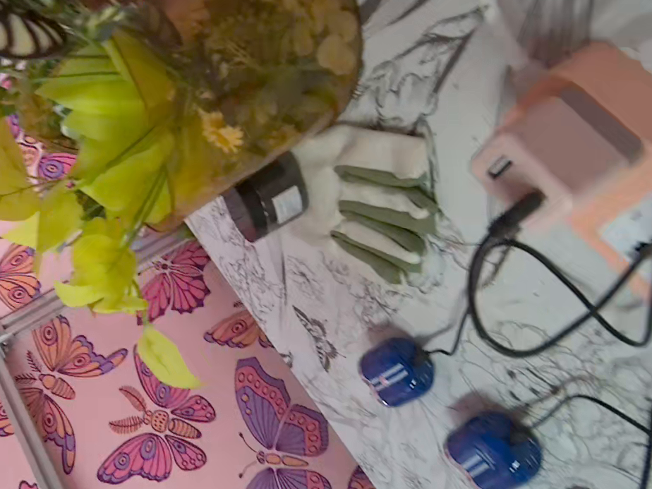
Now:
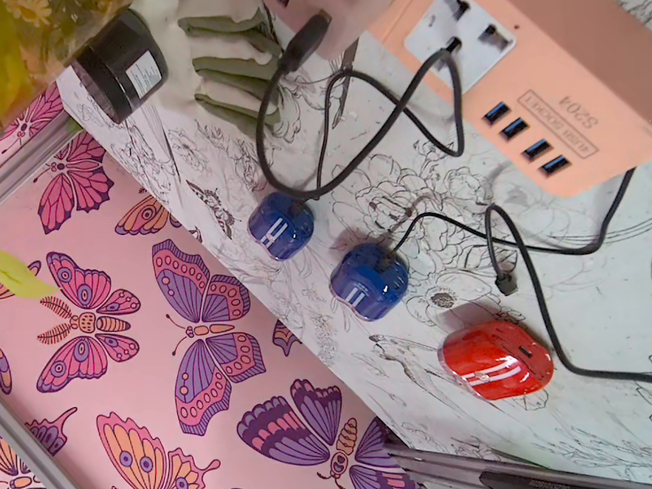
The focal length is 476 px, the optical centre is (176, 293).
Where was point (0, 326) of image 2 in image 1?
[76, 403]
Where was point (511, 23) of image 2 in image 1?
out of view
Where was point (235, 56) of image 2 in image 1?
[388, 206]
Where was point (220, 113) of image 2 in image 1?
[356, 253]
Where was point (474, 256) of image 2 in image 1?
[633, 454]
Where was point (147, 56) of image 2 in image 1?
[293, 190]
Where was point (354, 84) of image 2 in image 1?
[515, 254]
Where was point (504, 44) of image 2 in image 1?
out of view
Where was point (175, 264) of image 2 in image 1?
[257, 383]
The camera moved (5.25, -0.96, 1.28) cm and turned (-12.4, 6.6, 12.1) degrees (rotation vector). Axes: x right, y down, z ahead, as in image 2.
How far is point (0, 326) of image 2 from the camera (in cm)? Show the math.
In image 1: (76, 403)
Lens distortion: small, but non-square pixels can throw off triangulation
Depth by eye ≈ 77.8 cm
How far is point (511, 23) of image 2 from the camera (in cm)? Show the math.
In image 1: out of view, so can't triangulate
Depth by eye ≈ 17.4 cm
